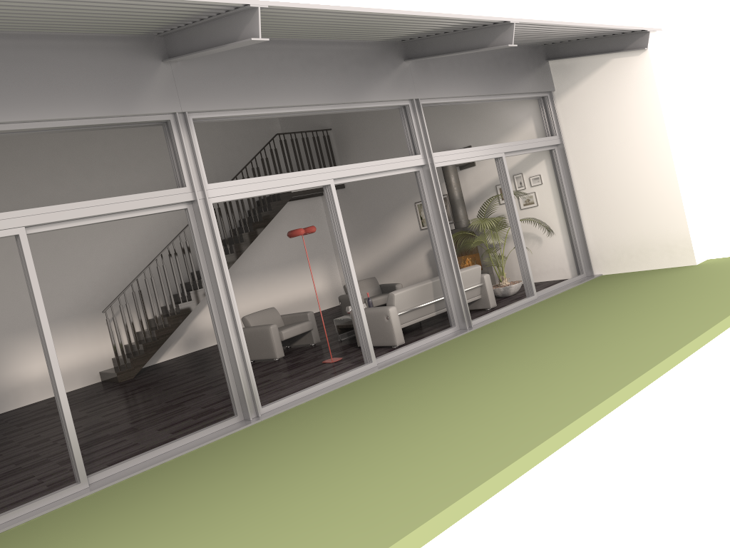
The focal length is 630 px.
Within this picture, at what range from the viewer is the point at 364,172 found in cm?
750

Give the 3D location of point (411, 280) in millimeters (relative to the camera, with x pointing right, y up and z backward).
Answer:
(1005, -657, -13603)

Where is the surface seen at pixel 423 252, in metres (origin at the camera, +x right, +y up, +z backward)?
(1.21, -0.07, -13.19)

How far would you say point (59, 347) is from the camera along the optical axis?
11.4m

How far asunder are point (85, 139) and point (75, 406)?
19.7ft

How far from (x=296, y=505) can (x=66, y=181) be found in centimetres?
1092

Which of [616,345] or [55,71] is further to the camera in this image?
[616,345]

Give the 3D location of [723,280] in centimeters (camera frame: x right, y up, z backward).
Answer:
(430, -37, -757)

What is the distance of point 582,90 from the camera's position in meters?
9.87

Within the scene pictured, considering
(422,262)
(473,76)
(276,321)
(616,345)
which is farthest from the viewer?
(422,262)

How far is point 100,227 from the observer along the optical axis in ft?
39.6

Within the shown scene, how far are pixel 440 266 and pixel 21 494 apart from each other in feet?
17.1

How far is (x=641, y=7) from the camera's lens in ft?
29.6

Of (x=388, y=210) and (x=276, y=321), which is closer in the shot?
(x=276, y=321)

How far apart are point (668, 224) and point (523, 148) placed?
237cm

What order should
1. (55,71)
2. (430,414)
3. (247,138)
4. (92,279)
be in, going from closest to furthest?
1. (430,414)
2. (55,71)
3. (92,279)
4. (247,138)

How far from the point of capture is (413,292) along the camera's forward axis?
27.7 ft

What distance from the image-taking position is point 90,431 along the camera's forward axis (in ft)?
24.6

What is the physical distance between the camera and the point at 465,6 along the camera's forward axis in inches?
441

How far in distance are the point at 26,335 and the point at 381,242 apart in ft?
23.6

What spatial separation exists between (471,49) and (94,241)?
26.8ft

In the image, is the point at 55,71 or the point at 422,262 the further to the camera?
the point at 422,262

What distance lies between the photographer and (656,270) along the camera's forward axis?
940 centimetres
